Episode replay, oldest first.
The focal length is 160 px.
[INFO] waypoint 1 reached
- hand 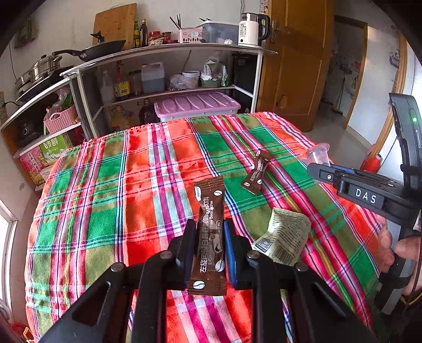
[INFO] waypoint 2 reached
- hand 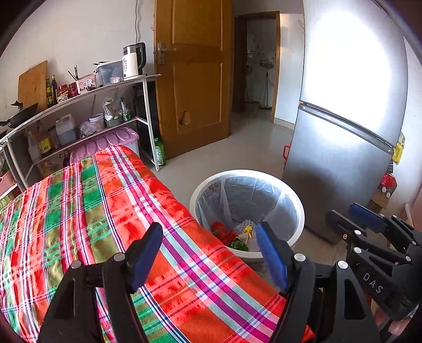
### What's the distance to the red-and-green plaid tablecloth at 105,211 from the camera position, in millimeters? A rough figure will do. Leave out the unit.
238

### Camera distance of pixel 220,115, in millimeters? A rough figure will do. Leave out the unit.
1529

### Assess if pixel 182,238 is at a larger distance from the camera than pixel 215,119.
no

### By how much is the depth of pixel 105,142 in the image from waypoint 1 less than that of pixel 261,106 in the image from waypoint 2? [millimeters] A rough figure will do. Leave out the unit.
2840

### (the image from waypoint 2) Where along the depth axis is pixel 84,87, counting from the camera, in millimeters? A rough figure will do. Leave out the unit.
684

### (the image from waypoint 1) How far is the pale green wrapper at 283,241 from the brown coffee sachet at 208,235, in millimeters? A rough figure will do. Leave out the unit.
87

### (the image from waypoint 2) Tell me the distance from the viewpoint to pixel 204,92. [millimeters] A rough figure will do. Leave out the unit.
1271

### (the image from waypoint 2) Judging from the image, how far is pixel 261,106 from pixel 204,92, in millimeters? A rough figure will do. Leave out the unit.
2352

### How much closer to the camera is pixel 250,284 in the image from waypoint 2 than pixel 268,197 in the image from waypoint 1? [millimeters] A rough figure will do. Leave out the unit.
45

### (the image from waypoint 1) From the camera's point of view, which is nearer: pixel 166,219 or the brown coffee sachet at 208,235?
brown coffee sachet at 208,235

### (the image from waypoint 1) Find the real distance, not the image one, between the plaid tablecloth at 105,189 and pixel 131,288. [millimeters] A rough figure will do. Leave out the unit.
183

